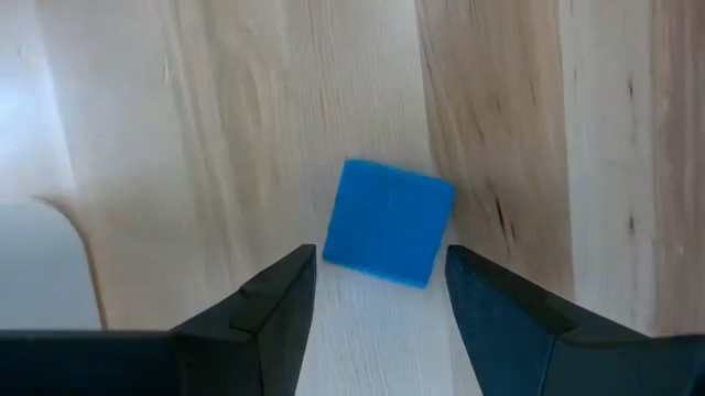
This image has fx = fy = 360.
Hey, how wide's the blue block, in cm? The blue block is roughly 3.4 centimeters across.
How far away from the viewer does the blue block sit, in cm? The estimated depth of the blue block from the camera is 11.0 centimeters.
